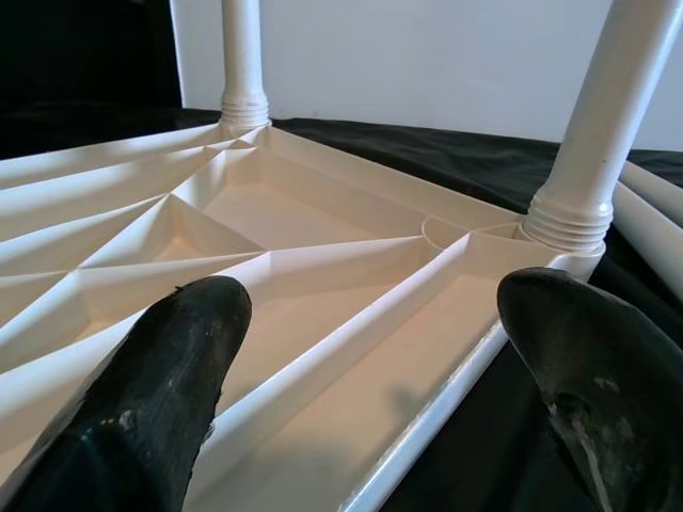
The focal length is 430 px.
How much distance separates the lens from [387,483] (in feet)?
0.489

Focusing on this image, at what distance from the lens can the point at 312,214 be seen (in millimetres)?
332

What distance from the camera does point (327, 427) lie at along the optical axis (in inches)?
6.69

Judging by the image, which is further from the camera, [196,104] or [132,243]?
[196,104]

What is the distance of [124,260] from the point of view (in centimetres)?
24.1

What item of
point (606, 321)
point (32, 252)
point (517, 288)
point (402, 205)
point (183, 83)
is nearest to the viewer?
point (606, 321)

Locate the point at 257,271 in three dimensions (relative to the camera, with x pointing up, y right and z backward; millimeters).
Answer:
(-11, -45, -225)

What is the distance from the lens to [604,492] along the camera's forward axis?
6.8 centimetres

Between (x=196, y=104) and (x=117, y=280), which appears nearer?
(x=117, y=280)

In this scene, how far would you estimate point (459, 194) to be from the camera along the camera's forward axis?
31.1 centimetres

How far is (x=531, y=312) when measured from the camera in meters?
0.089

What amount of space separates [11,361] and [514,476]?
0.200 meters

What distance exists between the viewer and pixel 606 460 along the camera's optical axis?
67 mm

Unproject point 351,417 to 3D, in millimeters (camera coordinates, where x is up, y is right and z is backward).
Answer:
(-69, 3, -176)

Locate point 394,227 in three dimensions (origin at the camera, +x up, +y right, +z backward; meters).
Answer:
(0.015, 0.036, -0.306)

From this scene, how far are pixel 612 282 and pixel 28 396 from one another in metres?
0.316

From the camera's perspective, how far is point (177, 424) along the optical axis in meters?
0.065

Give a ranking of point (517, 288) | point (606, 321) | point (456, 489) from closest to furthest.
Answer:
point (606, 321) < point (517, 288) < point (456, 489)

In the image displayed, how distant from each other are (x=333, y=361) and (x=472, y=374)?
6.3 cm

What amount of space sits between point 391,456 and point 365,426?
27 mm

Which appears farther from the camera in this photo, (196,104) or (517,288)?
(196,104)

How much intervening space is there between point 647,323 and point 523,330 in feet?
0.089

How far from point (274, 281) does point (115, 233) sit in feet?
0.352
